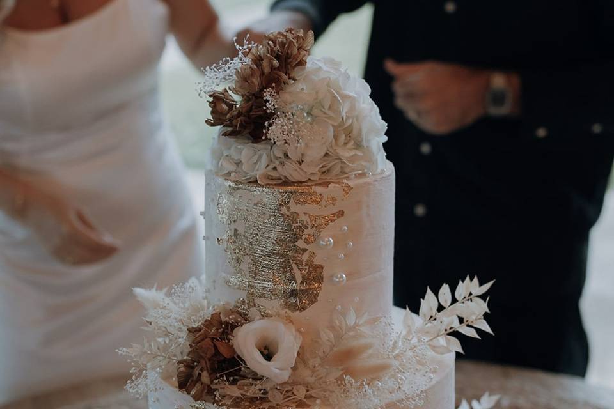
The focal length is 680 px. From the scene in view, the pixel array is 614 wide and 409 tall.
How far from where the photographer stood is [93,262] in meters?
1.43

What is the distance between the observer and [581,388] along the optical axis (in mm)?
1300

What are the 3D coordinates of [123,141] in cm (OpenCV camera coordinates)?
(-45, -16, 167)

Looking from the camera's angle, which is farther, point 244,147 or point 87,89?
point 87,89

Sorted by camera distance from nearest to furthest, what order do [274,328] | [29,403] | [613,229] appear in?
[274,328], [29,403], [613,229]

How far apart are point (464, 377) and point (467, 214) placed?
45 cm

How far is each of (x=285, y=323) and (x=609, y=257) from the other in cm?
381

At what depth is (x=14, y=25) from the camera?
5.04 ft

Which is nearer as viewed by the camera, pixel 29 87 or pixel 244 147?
pixel 244 147

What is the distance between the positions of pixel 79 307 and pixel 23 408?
389 millimetres

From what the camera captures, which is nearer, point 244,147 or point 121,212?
point 244,147

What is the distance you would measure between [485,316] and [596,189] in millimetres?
411

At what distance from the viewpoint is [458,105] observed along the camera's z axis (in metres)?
1.48

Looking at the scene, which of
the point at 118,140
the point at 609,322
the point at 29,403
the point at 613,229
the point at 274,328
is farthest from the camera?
the point at 613,229

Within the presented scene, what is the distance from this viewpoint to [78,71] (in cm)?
153

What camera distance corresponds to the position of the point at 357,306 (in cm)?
78

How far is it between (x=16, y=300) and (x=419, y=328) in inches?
46.7

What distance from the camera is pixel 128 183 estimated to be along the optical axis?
5.55 feet

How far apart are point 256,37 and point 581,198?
85 cm

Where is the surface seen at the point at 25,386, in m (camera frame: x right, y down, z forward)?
(-0.70, 0.45, 1.67)

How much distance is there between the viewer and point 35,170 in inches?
62.4

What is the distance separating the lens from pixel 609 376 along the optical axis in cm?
304

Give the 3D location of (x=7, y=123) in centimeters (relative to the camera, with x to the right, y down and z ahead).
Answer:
(-68, -18, 153)
